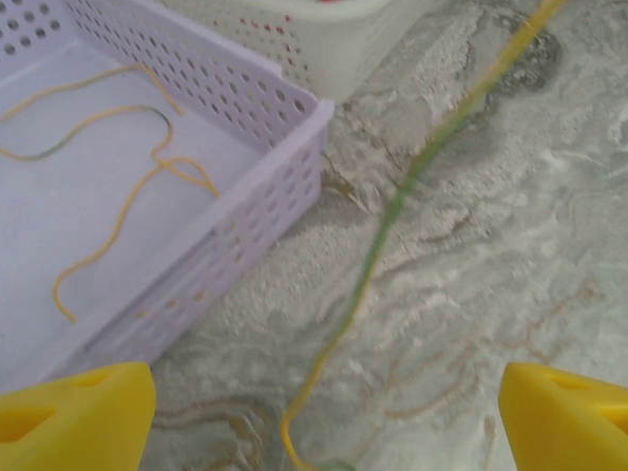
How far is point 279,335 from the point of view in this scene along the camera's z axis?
23.3cm

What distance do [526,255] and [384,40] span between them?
0.597ft

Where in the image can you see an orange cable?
(116, 231)

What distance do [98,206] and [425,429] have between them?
249mm

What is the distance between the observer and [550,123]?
30.0 centimetres

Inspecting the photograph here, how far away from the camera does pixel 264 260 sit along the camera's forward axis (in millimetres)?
258

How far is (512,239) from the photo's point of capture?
0.253 meters

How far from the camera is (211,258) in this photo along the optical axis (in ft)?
0.675

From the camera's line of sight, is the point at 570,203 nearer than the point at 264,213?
No

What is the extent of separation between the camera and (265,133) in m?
0.274

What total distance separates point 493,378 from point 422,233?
0.302ft

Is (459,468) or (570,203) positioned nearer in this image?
(459,468)

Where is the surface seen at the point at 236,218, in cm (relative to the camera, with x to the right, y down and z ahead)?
(-3.7, -0.8, 20.1)

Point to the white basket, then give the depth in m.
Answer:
[315, 24], 0.219 m

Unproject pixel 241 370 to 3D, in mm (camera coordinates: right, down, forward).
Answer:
(-39, 73, 224)

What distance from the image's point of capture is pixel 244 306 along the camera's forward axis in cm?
24.3

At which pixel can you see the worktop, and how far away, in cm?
[525, 242], 25.1 cm

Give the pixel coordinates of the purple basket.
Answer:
(262, 204)

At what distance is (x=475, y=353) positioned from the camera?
0.718 feet

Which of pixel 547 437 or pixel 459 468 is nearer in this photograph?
pixel 547 437

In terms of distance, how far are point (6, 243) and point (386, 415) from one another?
26.5 centimetres
